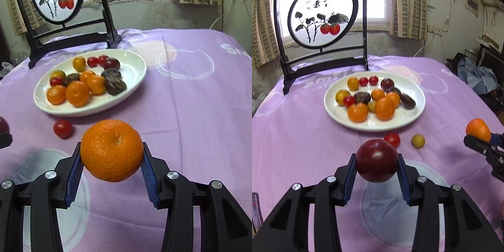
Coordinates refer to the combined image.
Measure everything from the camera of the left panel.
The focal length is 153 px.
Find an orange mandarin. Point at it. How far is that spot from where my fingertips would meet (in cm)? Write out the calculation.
Where the fingertips would meet: pixel (113, 149), depth: about 12.9 cm
Orange mandarin: pixel (111, 149), depth: about 9.5 cm
Forward = object depth - fingertip depth = 9.5 - 12.9 = -3.4 cm
Right of the fingertips: about -0.1 cm
Down from the fingertips: about -1.0 cm
Straight-line distance = sqrt(forward^2 + right^2 + down^2) = sqrt((-3.4)^2 + (-0.1)^2 + (-1.0)^2) = 3.5 cm
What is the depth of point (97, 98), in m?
0.294
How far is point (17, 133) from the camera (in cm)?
27.7
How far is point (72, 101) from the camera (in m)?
0.270
